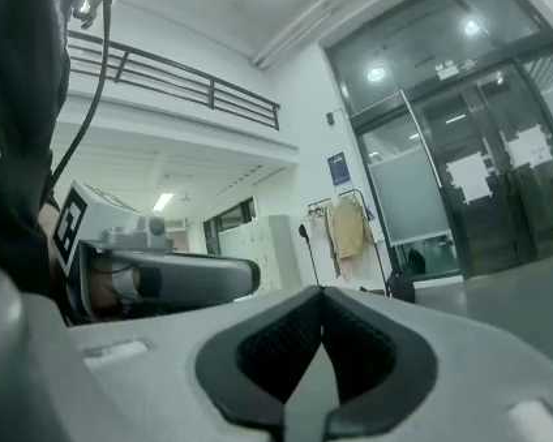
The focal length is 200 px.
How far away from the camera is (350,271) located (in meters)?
2.424

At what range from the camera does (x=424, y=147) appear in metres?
1.868

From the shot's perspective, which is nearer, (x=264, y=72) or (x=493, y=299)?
(x=493, y=299)

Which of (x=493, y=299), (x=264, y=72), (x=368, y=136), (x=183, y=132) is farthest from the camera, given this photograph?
(x=264, y=72)

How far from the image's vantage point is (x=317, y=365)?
4.919 feet

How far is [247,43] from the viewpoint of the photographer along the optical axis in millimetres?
2739

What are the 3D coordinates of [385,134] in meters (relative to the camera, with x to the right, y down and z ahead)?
(1.487, -1.180, 2.275)

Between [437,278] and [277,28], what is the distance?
4.638 m

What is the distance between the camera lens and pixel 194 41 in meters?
2.315

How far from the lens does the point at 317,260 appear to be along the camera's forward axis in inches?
117.40

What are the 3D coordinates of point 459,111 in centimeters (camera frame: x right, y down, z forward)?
(214.9, -126.1, 146.7)

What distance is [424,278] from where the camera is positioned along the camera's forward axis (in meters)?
2.111

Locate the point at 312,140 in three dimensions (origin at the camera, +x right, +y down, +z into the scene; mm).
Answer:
(529, -1255, 2859)

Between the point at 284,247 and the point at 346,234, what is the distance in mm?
1219

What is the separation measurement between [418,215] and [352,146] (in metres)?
1.296

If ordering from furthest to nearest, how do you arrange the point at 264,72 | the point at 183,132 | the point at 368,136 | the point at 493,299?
the point at 264,72 → the point at 368,136 → the point at 183,132 → the point at 493,299

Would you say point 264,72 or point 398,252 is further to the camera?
point 264,72

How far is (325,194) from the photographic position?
278.8 cm

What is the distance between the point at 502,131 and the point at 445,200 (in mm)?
1108

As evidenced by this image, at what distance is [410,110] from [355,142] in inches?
35.41

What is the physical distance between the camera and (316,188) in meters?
2.896

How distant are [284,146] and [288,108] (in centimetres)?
80.2
